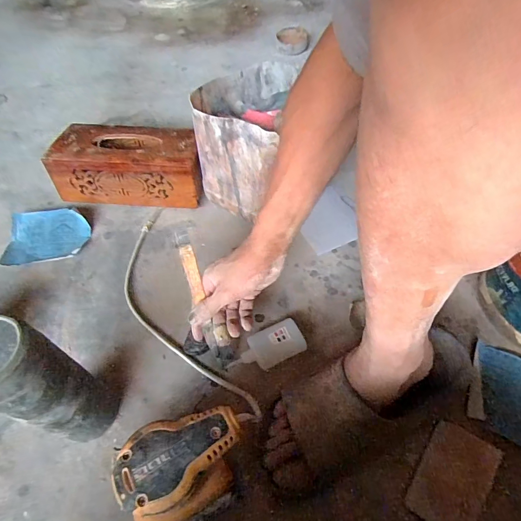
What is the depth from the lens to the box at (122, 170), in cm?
65.9
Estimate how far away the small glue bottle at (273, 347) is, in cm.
48.5
